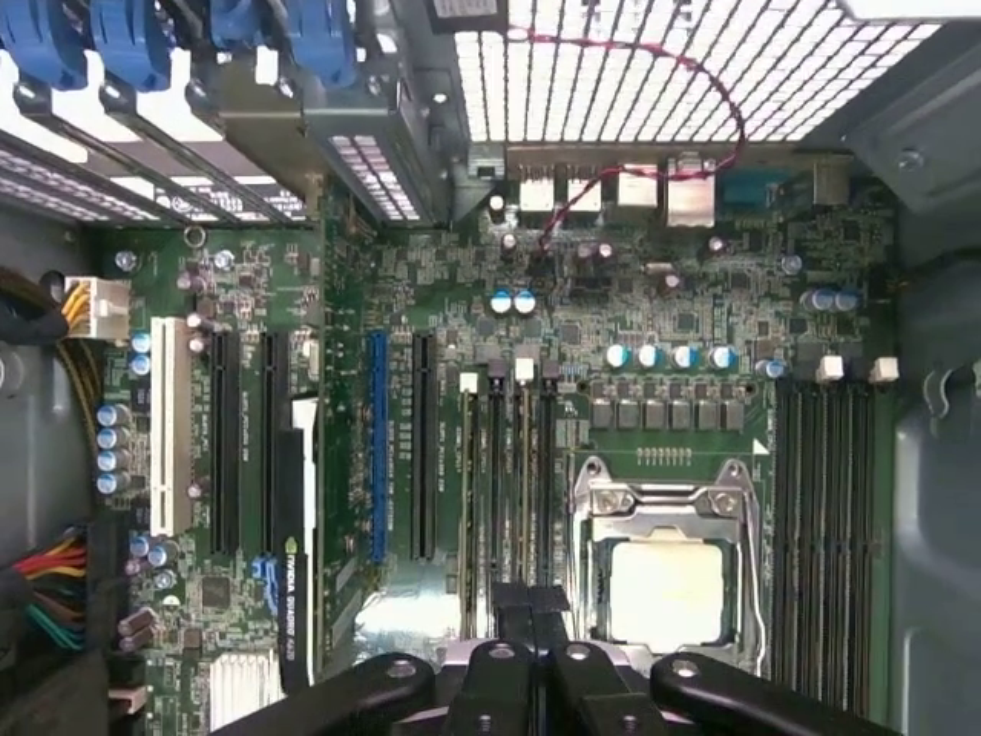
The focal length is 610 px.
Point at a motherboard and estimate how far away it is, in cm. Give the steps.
Location: (420, 420)
Endpoints: (101, 469), (887, 448)
Apparent size = sqrt((887 - 101)^2 + (469 - 448)^2) = 786 px
Physical size ≈ 31.4 cm
Depth = focal length * physical size / apparent size = 610 * 31.4 / 786 = 24.4 cm
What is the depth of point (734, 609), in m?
0.24
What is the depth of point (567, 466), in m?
0.24
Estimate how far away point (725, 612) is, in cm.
23.8
